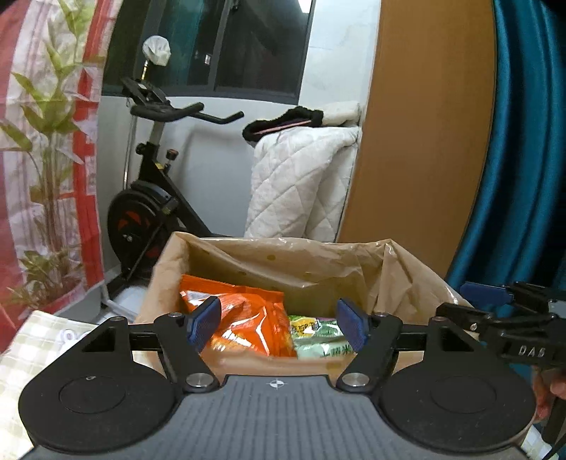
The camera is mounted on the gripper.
Give me the range from the camera to the point at (460, 185). In metres, please. A rough figure will do. -> 0.47 meters.
Give me the range from the camera to the point at (108, 164). In metres, please. A rough figure will do. -> 1.00 meters.
Give me the range from the camera to the point at (130, 80). In metres, please. A rough figure will do. -> 0.75 meters.
